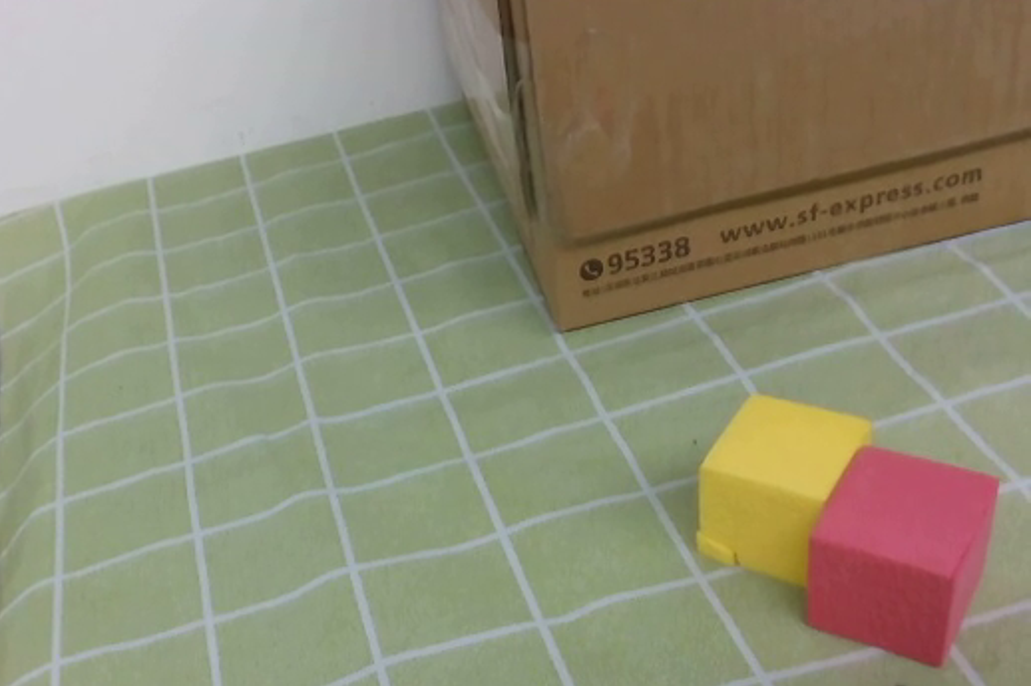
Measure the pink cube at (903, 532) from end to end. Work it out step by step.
Real span ≈ 5.1 cm
Edges: (868, 643), (926, 460)
Apparent span = sqrt((926 - 868)^2 + (643 - 460)^2) = 192 px
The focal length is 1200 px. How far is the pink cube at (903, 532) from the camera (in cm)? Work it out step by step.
Depth = focal length * real span / apparent span = 1200 * 5.1 / 192 = 31.9 cm
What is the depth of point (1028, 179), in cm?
43.7
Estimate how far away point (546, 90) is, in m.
0.383
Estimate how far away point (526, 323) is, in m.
0.464
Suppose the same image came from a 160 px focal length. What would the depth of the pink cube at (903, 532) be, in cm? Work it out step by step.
Depth = focal length * real span / apparent span = 160 * 5.1 / 192 = 4.2 cm
